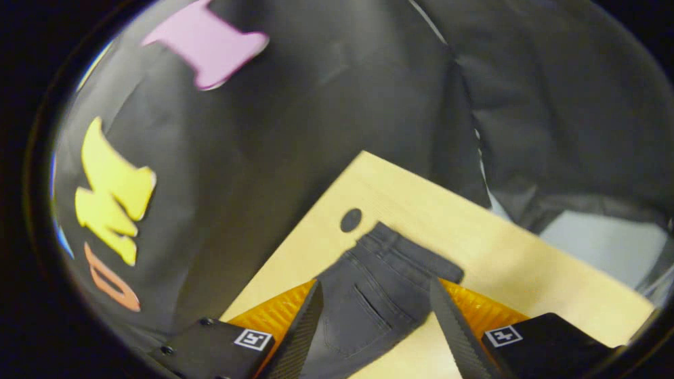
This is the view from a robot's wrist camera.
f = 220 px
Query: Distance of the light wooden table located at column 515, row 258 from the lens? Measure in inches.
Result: Approximately 6.1 inches.
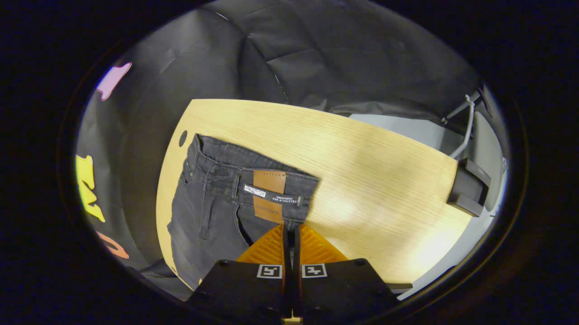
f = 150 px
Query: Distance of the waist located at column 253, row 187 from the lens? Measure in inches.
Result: Approximately 6.3 inches.
